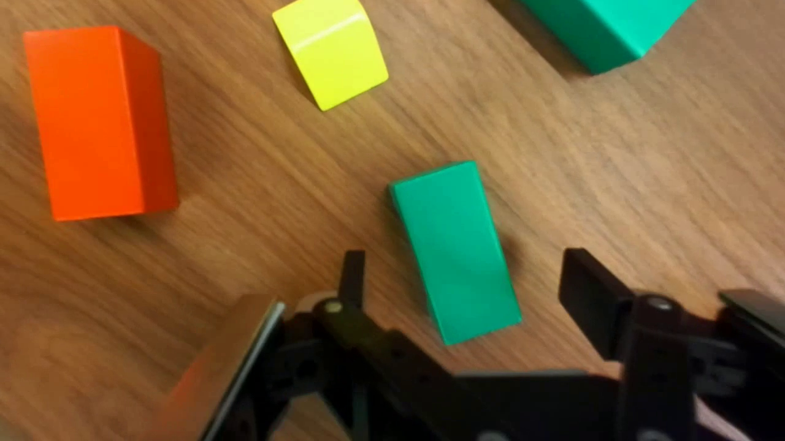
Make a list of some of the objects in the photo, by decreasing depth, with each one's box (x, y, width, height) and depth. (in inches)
- yellow block: [272, 0, 116, 111], 6.6 in
- green block: [390, 162, 132, 183], 6.4 in
- orange block: [24, 27, 154, 194], 5.9 in

